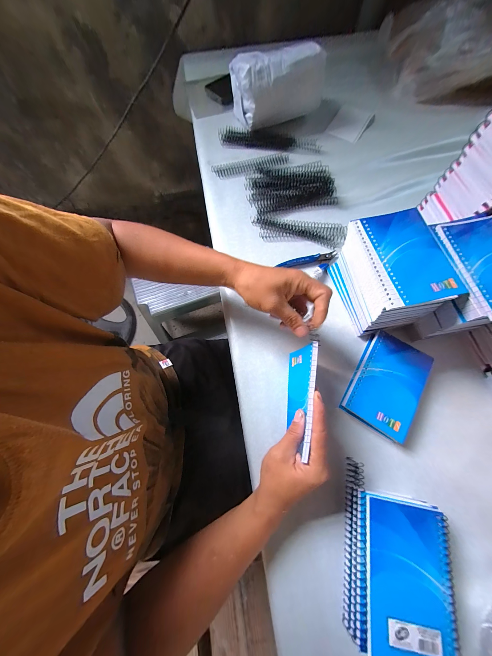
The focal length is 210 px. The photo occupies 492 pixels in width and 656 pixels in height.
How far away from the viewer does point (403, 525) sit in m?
0.230

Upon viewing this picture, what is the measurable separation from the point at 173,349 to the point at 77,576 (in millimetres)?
340

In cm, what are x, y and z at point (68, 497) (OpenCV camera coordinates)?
(-14.4, 13.8, 17.0)

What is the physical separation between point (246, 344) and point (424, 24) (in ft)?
2.874

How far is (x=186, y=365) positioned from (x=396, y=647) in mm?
421

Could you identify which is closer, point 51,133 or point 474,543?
point 474,543

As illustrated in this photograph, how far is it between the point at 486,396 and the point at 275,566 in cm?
36.7

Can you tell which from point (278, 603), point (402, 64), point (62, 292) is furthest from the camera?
point (402, 64)

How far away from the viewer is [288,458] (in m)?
0.228

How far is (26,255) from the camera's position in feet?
0.555

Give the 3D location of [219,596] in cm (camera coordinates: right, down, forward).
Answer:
(-2.8, 27.8, 21.5)

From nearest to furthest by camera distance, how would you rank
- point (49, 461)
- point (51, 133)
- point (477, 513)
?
point (49, 461), point (477, 513), point (51, 133)

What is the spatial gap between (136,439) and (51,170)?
1.296m

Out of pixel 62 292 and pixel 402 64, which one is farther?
pixel 402 64

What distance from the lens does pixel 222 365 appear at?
0.437 metres

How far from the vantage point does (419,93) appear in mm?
491

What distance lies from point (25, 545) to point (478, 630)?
1.431 ft

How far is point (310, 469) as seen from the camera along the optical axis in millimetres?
212

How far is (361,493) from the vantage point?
246 millimetres

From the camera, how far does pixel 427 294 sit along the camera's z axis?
24.0 centimetres

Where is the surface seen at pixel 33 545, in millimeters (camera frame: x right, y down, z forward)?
(-143, 146, 140)

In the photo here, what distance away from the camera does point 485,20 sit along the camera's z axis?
0.483 metres

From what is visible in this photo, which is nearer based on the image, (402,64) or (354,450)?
(354,450)
